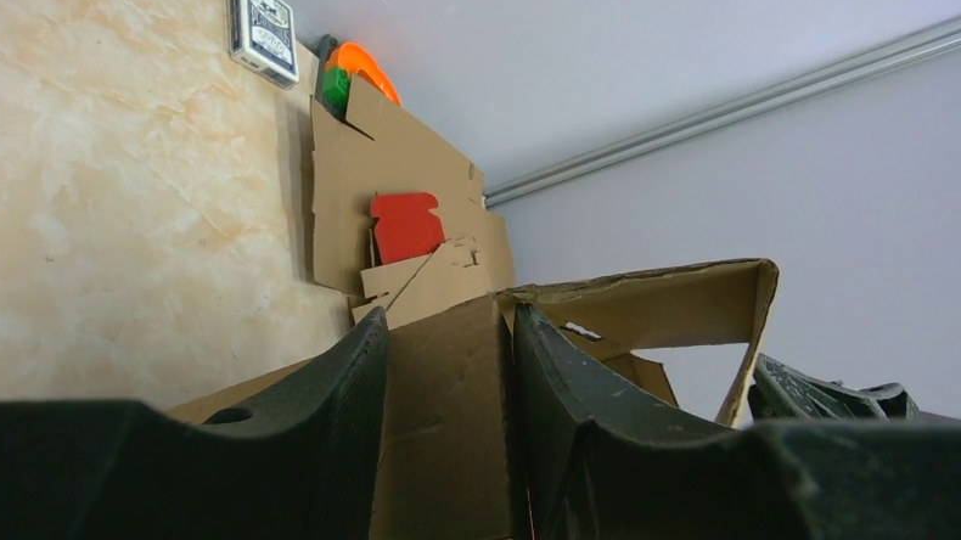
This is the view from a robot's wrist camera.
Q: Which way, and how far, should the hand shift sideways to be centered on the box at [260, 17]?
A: 17.8 cm left.
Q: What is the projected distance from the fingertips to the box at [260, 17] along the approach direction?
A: About 38.9 cm.
